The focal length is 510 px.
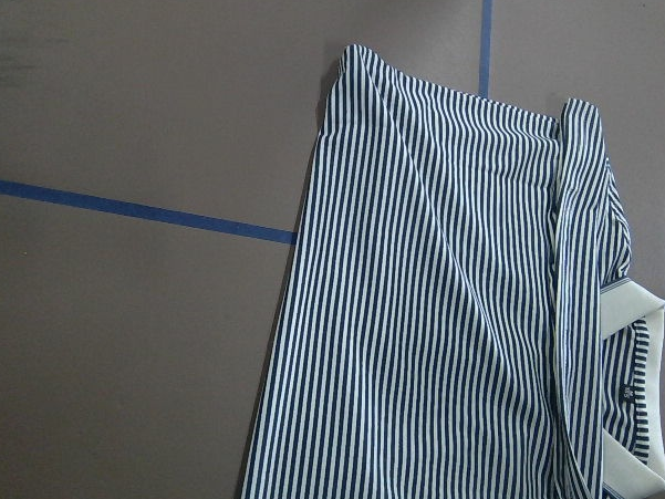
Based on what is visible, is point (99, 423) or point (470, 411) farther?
point (470, 411)

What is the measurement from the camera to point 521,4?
0.509 m

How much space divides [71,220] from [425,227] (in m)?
0.266

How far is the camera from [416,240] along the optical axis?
420mm

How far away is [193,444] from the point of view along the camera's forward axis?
352 mm

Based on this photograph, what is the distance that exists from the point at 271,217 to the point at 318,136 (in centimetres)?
8.2

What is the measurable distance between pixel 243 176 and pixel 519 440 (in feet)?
0.985

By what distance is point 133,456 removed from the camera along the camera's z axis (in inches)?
13.41

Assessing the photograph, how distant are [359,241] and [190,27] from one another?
220mm

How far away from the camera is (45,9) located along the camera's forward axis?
388 millimetres

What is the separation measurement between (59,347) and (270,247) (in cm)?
16.0

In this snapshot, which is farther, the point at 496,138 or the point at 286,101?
the point at 496,138

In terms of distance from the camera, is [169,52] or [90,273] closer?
[90,273]

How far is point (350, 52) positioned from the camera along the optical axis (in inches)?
16.97

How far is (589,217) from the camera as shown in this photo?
0.471 metres

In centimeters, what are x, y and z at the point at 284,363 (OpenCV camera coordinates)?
(-3.5, 8.3, 37.4)

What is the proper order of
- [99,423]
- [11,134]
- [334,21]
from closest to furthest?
[99,423] < [11,134] < [334,21]

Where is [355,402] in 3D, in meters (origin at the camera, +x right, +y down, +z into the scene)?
(0.017, 0.113, 0.380)

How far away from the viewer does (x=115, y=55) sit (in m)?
0.394

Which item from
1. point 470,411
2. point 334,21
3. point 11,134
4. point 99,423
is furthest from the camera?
point 334,21

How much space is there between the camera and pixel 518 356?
41.9 centimetres

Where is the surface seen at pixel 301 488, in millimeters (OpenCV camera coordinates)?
(-22, 169, 362)

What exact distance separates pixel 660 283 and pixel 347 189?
31.0cm
